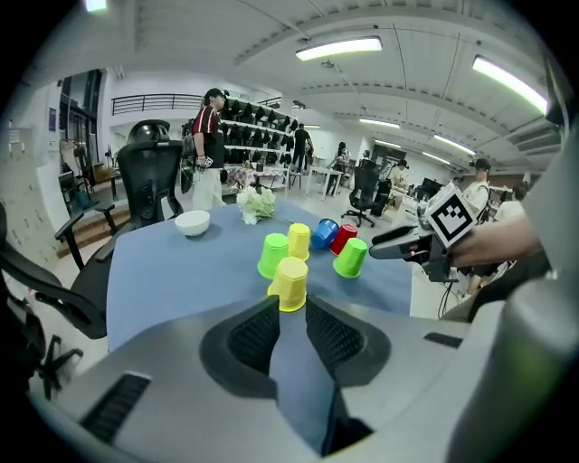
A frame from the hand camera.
Measured from the camera, the spot at pixel (346,348) is 0.06 m away.
From the camera's viewpoint, the farther of the spot at pixel (336,115) and the spot at pixel (179,151) is the spot at pixel (336,115).
The distance from the camera to the spot at pixel (223,121) is 1.72 m.
Along the camera's viewing axis, the spot at pixel (292,169) is 3.65 m out.
Measured from the camera, the spot at pixel (264,148) is 2.53 m away.
